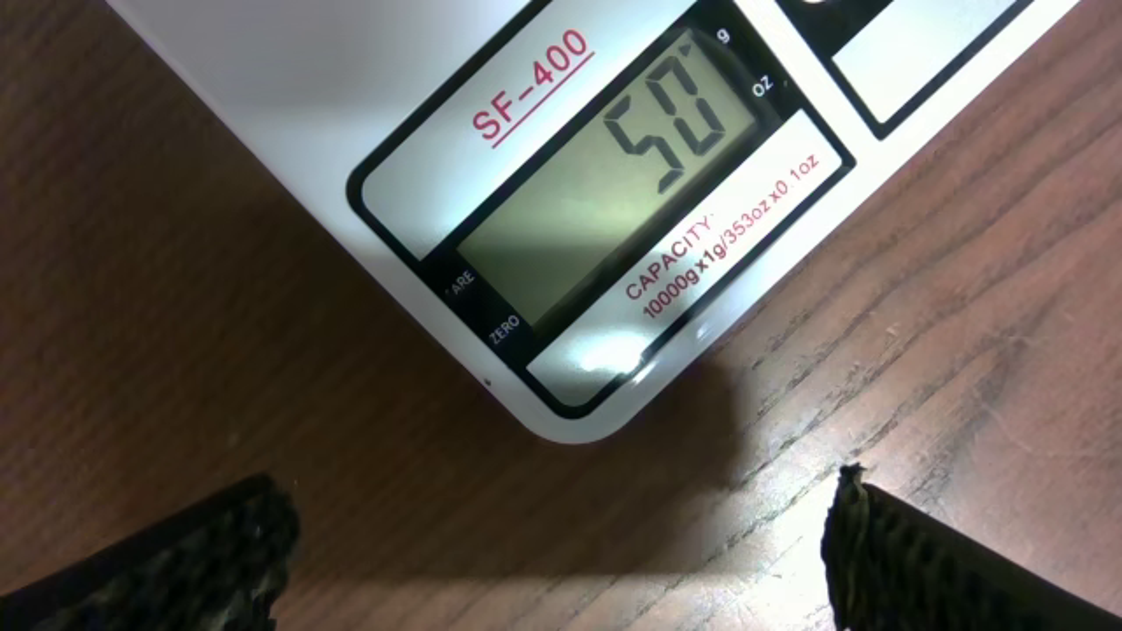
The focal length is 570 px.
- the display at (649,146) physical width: 2 cm
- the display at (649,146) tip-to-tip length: 5 cm
